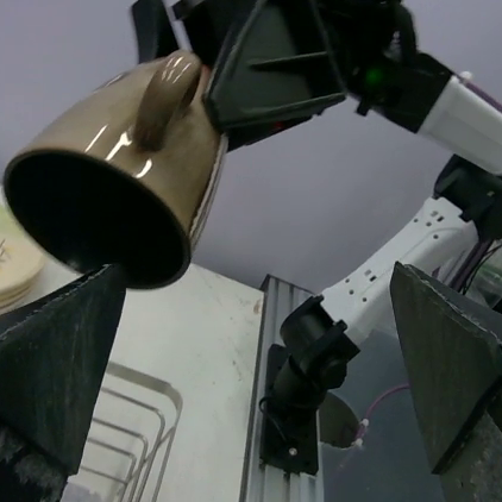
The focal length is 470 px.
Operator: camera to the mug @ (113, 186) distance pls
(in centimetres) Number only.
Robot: 18.7
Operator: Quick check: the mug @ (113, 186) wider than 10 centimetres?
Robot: No
